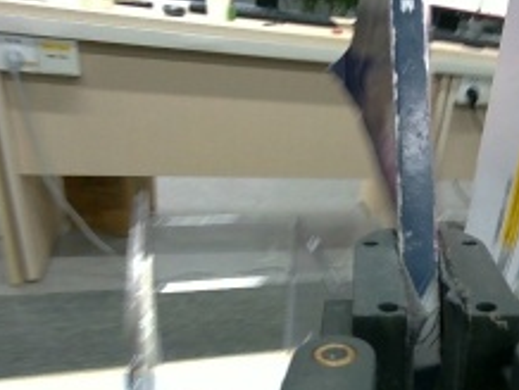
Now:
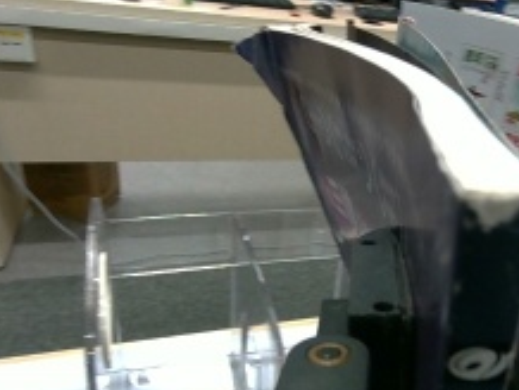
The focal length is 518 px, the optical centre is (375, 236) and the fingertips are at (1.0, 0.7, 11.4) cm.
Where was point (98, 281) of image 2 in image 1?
[145, 290]
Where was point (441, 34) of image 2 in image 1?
out of view
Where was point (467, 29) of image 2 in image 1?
out of view
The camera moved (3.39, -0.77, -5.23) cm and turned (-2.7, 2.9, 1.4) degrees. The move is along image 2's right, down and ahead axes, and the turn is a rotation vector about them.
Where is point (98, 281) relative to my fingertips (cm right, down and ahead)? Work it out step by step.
Same point in image 1: (145, 290)
Lens distortion: small
Corrected for the turn = (145, 290) rotated by (2.7, -2.9, -1.4) degrees = (115, 272)
Shift in x = 115 - 98 = 17 px
Pixels from centre = 115 - 375 = -260 px
Depth = (focal length * move right - pixels from centre * move ahead) / shift = (518 * 3.39 - (-260) * (-5.23)) / 17 = (1756.02 - 1359.8) / 17 = 396.22 / 17 = 23.3 cm
Right of the camera = (x - centre x) * depth / focal length = (98 - 375) * 23.3 / 518 = -12.5 cm
Down from the camera = (y - centre y) * depth / focal length = (281 - 236) * 23.3 / 518 = 2.0 cm
From the fingertips = (right, down, depth) - fingertips = (-12.5, 2.0, 23.3) - (1.0, 0.7, 11.4) = (-13.5, 1.3, 11.9) cm
Is that point where the fingertips would close? no
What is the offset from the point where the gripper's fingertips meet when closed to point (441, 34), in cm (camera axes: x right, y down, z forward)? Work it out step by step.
Same point in image 1: out of view, so can't triangulate
Depth by eye ~ 28.4 cm
Right of the camera = (x - centre x) * depth / focal length = (441 - 375) * 28.4 / 518 = 3.6 cm
Down from the camera = (y - centre y) * depth / focal length = (34 - 236) * 28.4 / 518 = -11.1 cm
From the fingertips = (right, down, depth) - fingertips = (3.6, -11.1, 28.4) - (1.0, 0.7, 11.4) = (2.6, -11.8, 17.0) cm
Is that point where the fingertips would close? no
